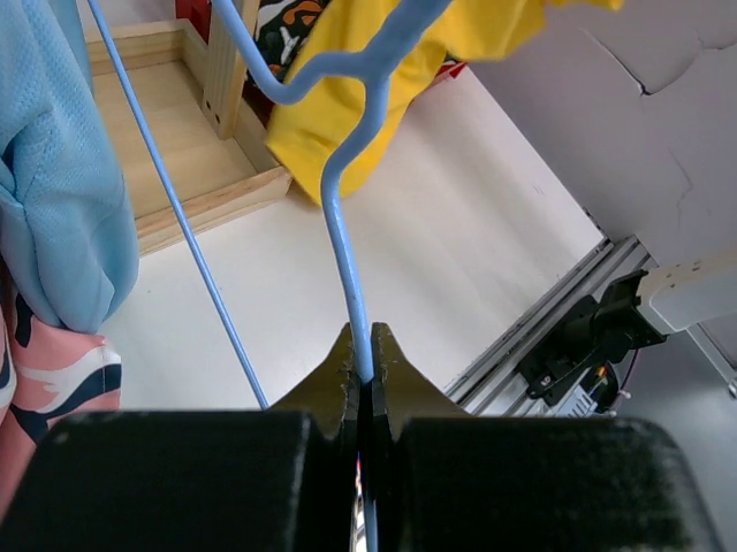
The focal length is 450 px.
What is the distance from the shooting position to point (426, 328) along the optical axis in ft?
1.84

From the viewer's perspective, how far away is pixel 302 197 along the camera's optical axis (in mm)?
556

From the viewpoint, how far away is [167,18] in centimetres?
58.2

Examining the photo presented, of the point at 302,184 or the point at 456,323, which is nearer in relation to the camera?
the point at 302,184

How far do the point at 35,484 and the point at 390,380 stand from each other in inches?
2.75

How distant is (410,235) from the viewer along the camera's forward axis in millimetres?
603

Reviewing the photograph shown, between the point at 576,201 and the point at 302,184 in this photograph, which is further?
the point at 576,201

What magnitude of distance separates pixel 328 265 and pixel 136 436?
50.5 centimetres

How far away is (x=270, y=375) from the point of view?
462 millimetres

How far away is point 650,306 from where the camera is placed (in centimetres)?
50.2

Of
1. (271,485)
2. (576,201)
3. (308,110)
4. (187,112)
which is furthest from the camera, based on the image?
(576,201)

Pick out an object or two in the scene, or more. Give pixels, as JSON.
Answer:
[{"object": "bare light blue hanger", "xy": [341, 230]}]

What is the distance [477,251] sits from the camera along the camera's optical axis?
642 mm

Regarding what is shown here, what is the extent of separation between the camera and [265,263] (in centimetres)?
50.4

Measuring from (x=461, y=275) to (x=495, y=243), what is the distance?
0.09 meters

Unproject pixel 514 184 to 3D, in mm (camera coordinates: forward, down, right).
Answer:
(732, -155, 231)

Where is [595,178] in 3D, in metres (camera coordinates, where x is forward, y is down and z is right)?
(0.813, -0.184, 0.407)

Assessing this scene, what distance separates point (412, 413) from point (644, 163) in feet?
2.73
